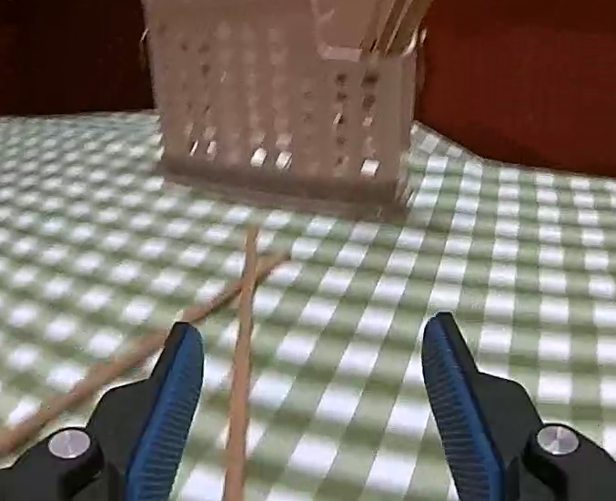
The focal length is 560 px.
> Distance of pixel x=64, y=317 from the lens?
26.9 centimeters
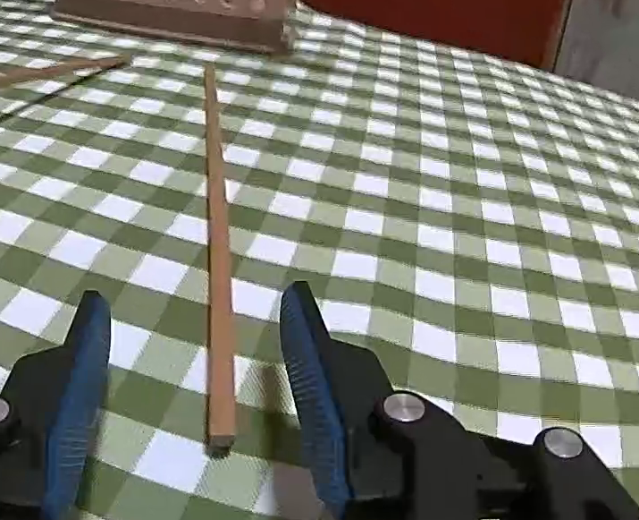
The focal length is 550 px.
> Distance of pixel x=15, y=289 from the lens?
14.7 centimeters
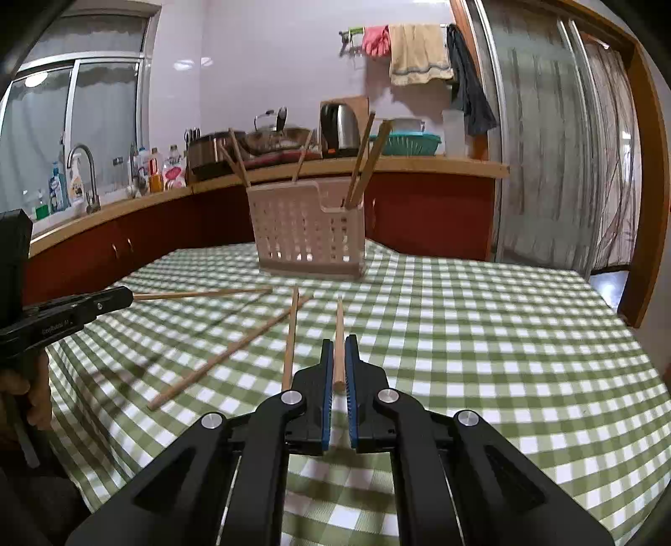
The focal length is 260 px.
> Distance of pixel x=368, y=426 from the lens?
6.8 centimeters
